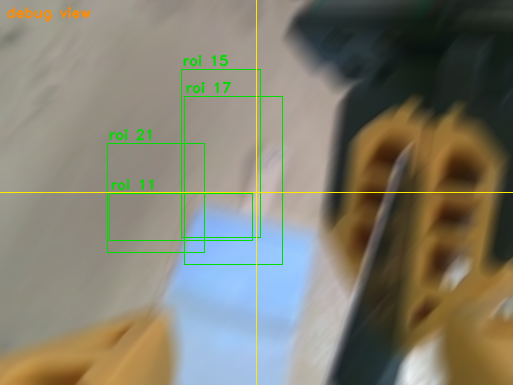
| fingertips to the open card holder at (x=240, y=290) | 27.5 centimeters |
